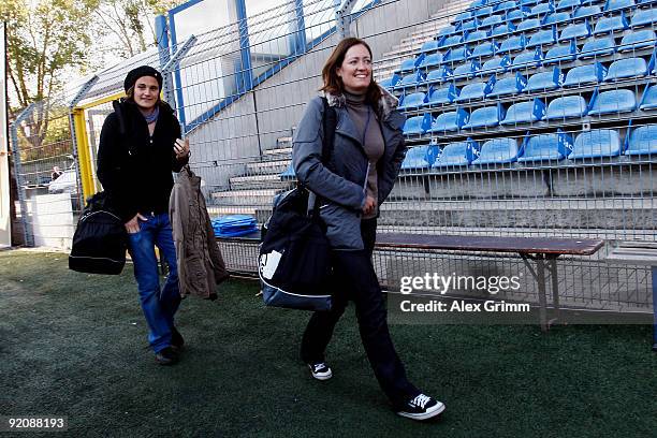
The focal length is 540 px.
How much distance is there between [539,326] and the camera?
3.36 m

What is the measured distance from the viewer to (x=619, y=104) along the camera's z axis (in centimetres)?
477

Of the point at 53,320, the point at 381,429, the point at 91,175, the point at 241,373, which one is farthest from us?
the point at 91,175

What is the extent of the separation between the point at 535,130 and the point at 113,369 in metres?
4.22

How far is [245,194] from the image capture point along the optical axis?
4.96 meters

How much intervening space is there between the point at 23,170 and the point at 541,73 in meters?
7.81

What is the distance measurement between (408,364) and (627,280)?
153cm

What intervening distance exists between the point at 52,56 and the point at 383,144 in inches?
982

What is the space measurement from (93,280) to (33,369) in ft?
8.18

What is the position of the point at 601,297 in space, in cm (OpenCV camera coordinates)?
(173, 50, 342)

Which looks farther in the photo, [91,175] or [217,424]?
[91,175]

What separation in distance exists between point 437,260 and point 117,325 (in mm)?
2489

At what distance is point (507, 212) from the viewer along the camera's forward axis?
3.86 metres

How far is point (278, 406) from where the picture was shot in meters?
2.58

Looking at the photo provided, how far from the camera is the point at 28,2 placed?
2211cm

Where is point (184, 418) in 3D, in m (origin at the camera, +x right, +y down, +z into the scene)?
(-0.68, 0.94, 2.54)

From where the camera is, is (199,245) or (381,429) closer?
(381,429)

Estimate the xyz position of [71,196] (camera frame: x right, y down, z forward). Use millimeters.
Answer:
(-3584, -307, 7516)

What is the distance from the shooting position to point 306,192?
2527 mm

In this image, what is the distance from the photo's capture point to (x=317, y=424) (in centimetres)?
237

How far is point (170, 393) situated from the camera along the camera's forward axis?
111 inches

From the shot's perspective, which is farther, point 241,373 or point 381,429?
point 241,373

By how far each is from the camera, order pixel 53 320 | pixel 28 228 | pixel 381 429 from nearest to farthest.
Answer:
1. pixel 381 429
2. pixel 53 320
3. pixel 28 228
